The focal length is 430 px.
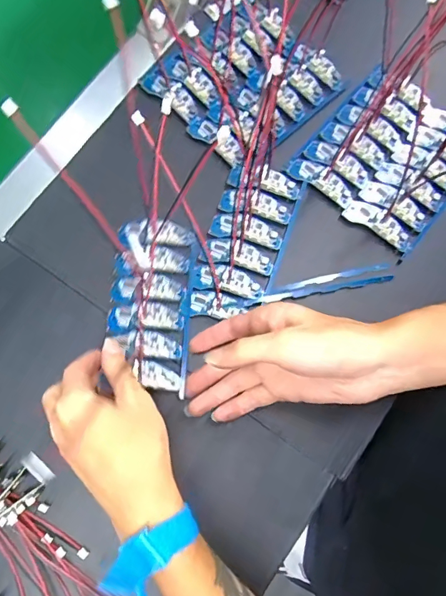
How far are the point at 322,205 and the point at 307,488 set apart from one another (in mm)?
257

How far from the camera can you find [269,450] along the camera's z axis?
350 millimetres

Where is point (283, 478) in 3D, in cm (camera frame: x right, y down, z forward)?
(5.0, 15.0, 34.6)

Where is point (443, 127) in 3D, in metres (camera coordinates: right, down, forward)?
(0.214, -0.163, 0.462)

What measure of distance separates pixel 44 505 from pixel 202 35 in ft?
1.522

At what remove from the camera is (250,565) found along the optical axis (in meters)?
0.323

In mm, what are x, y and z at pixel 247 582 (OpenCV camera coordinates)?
(20, 226, 319)

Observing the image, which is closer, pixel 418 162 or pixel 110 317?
pixel 110 317

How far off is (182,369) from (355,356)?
14.0 cm

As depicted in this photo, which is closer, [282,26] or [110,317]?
[110,317]

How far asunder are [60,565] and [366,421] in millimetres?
267

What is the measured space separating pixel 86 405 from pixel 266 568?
0.652ft

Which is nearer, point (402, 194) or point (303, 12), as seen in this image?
point (402, 194)

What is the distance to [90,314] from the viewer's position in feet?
1.228

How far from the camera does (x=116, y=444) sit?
0.256 metres

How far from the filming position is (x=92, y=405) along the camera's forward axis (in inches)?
10.60

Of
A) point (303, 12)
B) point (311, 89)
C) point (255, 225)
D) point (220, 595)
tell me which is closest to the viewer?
point (220, 595)

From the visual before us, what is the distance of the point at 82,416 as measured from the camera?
0.861 feet

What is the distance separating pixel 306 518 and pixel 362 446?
0.244 ft

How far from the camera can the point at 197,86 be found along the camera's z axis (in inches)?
17.52

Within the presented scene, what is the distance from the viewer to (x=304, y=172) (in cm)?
42.6

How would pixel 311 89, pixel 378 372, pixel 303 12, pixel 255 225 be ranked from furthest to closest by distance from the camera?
pixel 303 12 → pixel 311 89 → pixel 255 225 → pixel 378 372

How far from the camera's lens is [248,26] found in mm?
466
